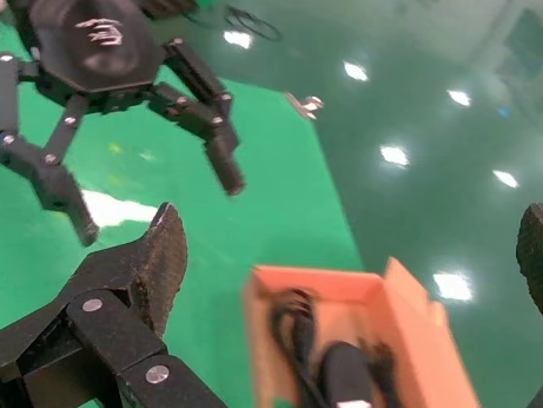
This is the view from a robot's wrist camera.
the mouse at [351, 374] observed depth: 0.57 m
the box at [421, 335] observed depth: 0.66 m
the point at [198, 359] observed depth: 0.55 m
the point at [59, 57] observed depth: 0.31 m
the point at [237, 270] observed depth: 0.65 m
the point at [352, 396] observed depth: 0.54 m
